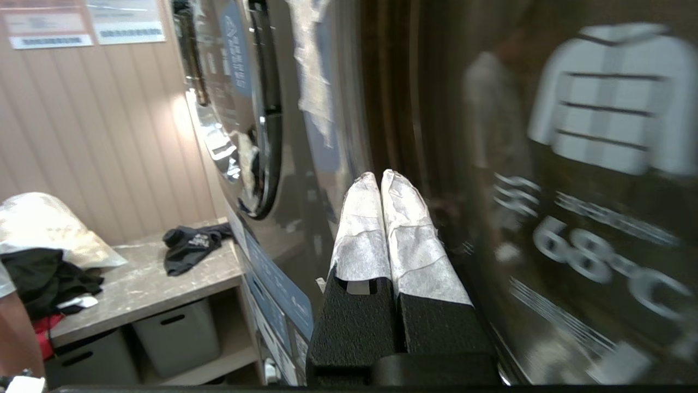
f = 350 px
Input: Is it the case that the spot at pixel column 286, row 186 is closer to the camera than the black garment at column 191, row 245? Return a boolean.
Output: True
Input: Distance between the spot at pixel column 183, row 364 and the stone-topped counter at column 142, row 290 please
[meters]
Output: 0.36 m
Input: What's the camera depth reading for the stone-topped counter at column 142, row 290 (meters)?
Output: 1.14 m
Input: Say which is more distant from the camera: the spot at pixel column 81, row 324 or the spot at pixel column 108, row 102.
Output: The spot at pixel column 108, row 102
